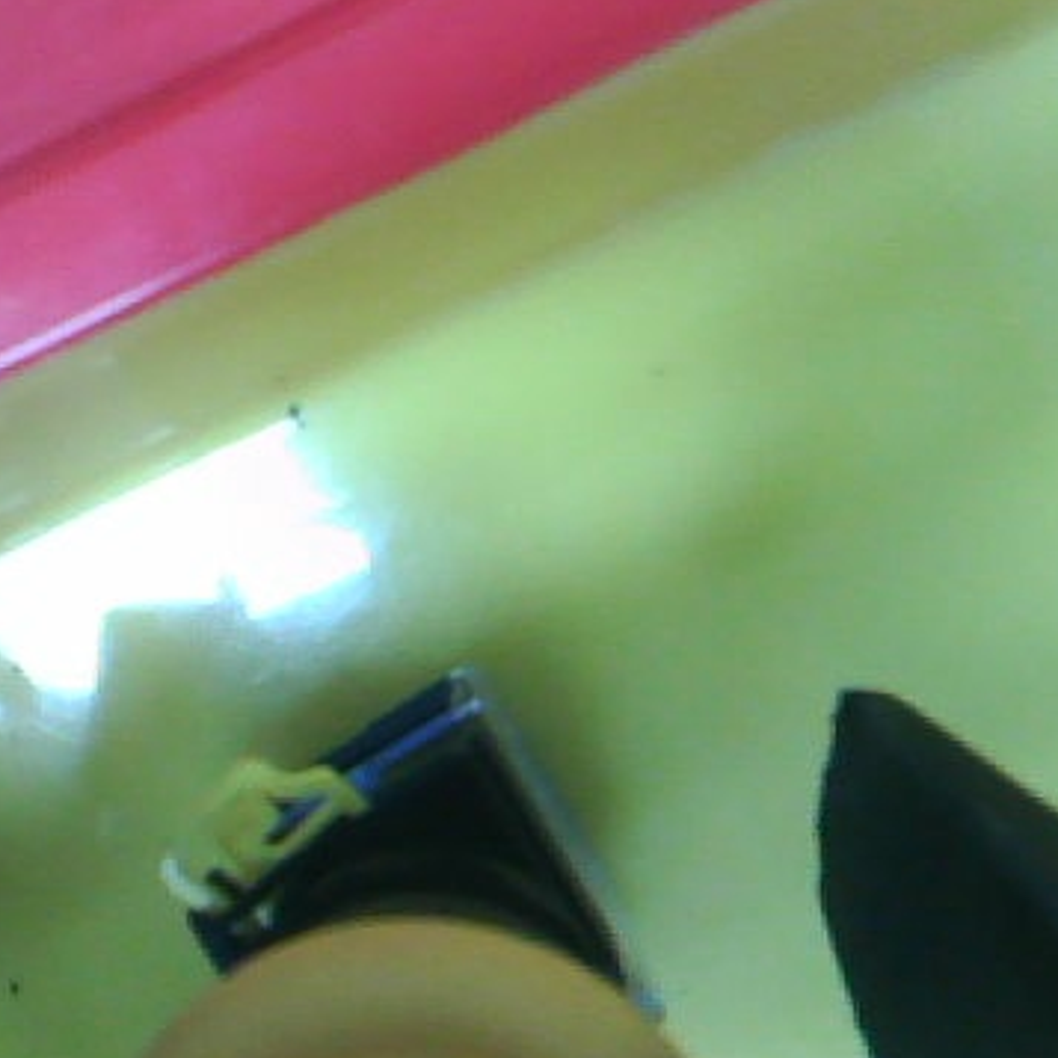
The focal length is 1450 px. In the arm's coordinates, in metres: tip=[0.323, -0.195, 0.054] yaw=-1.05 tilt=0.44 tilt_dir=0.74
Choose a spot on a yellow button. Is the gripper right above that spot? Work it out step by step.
Yellow button: at (410, 1035)
Spot straight below the gripper: (396, 820)
Offset right in the image ≈ 0.005 m
Offset up in the image ≈ -0.004 m
Image right, in the arm's axes = (cos(yaw), sin(yaw)) = (cos(-1.05), sin(-1.05)) = (0.498, -0.867)
Image up, in the arm's axes = (-sin(yaw), cos(yaw)) = (0.867, 0.498)
Move = offset right × image right + offset up × image up = 0.005 × (0.498, -0.867) + (-0.004) × (0.867, 0.498) = (-0.001, -0.006) m
Target = tip + move = (0.323, -0.195) + (-0.001, -0.006) = (0.322, -0.201) m
Distance to move = √((-0.001)² + (-0.006)²) = 0.006 m
Lined up (within 0.02 m)? 0.006 < 0.02, so yes
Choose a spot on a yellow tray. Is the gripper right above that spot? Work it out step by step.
Yellow tray: at (854, 428)
Spot straight below the gripper: (396, 820)
Offset right in the image ≈ 0.045 m
Offset up in the image ≈ 0.033 m
Image right, in the arm's axes = (cos(yaw), sin(yaw)) = (cos(-1.05), sin(-1.05)) = (0.498, -0.867)
Image up, in the arm's axes = (-sin(yaw), cos(yaw)) = (0.867, 0.498)
Move = offset right × image right + offset up × image up = 0.045 × (0.498, -0.867) + 0.033 × (0.867, 0.498) = (0.051, -0.023) m
Target = tip + move = (0.323, -0.195) + (0.051, -0.023) = (0.374, -0.218) m
Distance to move = √(0.051² + (-0.023)²) = 0.056 m
Lined up (within 0.02 m)? 0.056 ≥ 0.02, so no
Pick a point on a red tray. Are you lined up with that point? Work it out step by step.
Red tray: at (28, 75)
Spot straight below the gripper: (396, 820)
Offset right in the image ≈ -0.039 m
Offset up in the image ≈ 0.073 m
Image right, in the arm's axes = (cos(yaw), sin(yaw)) = (cos(-1.05), sin(-1.05)) = (0.498, -0.867)
Image up, in the arm's axes = (-sin(yaw), cos(yaw)) = (0.867, 0.498)
Move = offset right × image right + offset up × image up = -0.039 × (0.498, -0.867) + 0.073 × (0.867, 0.498) = (0.044, 0.070) m
Target = tip + move = (0.323, -0.195) + (0.044, 0.070) = (0.367, -0.125) m
Distance to move = √(0.044² + 0.070²) = 0.083 m
Lined up (within 0.02 m)? 0.083 ≥ 0.02, so no
